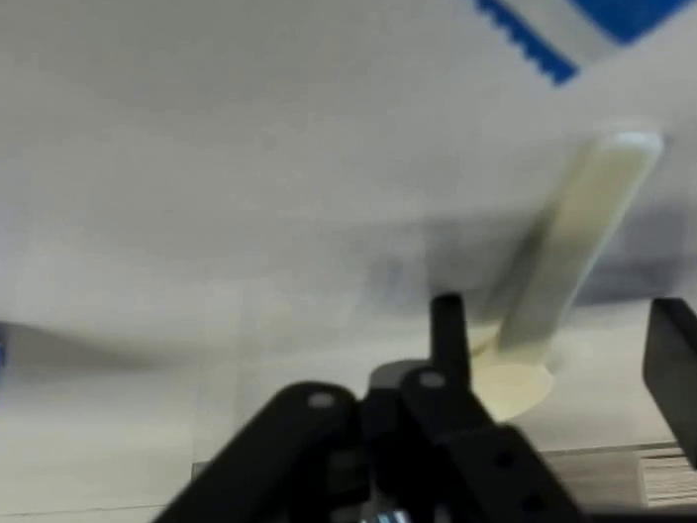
Q: Give the depth of pixel column 586, row 279 relative to the camera. Answer in a sentence.
A: The range from the camera to pixel column 586, row 279 is 156mm.
Q: does pixel column 313, row 344 sit closer to the lens than pixel column 329, row 223 does
A: No.
Q: checking depth order, pixel column 35, row 159 or pixel column 345, row 308 nearer the camera? Answer in a sentence.
A: Of pixel column 35, row 159 and pixel column 345, row 308, nearest the camera position is pixel column 35, row 159.
